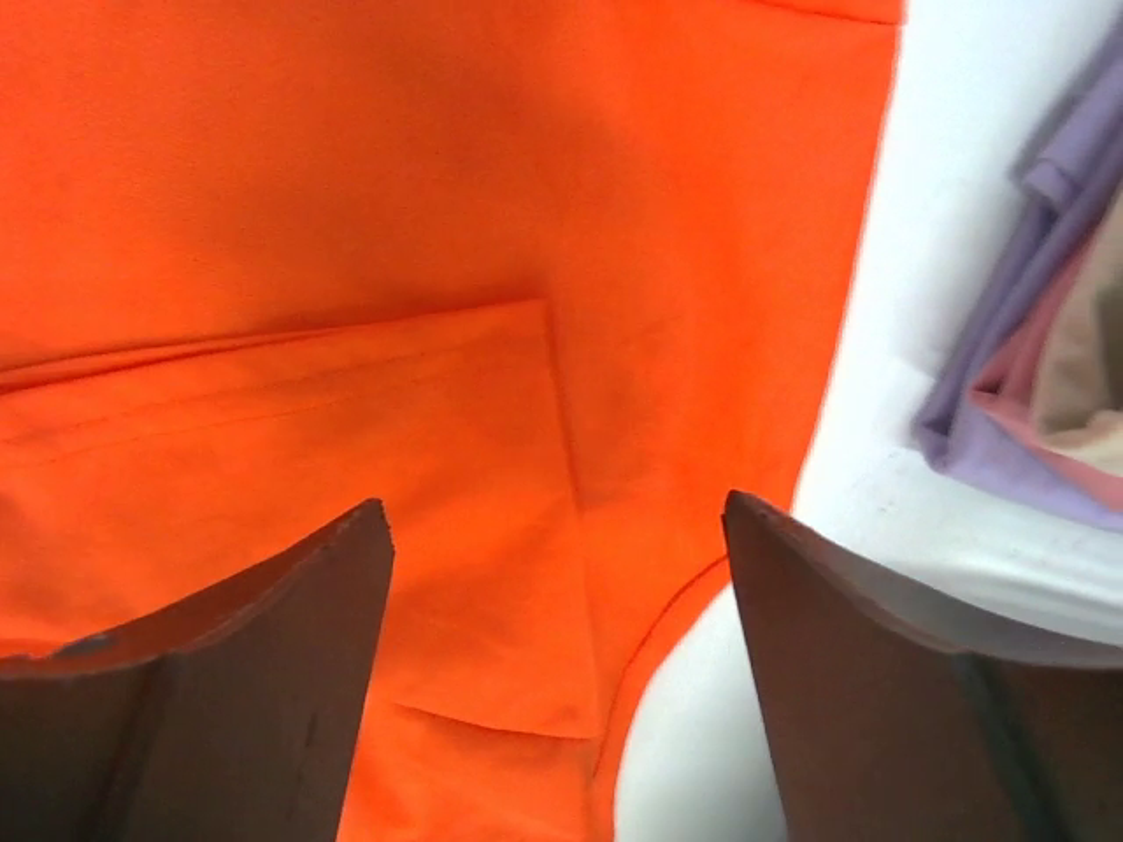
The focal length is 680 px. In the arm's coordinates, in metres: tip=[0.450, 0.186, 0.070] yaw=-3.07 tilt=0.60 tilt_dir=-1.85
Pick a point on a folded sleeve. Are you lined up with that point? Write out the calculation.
Folded sleeve: pixel (439, 509)
Spot straight below the gripper: (513, 429)
Gap right in the image: about -0.023 m
Gap up in the image: about -0.023 m
Image right, in the arm's axes = (cos(yaw), sin(yaw)) = (cos(-3.07), sin(-3.07)) = (-0.997, -0.072)
Image up, in the arm's axes = (-sin(yaw), cos(yaw)) = (0.072, -0.997)
Move = gap right * image right + gap up * image up = -0.023 * (-0.997, -0.072) + (-0.023) * (0.072, -0.997) = (0.021, 0.025) m
New position = tip + move = (0.450, 0.186) + (0.021, 0.025) = (0.471, 0.211) m
Distance to move = sqrt(0.021^2 + 0.025^2) = 0.033 m
Lined up (within 0.02 m)? 0.033 >= 0.02, so no
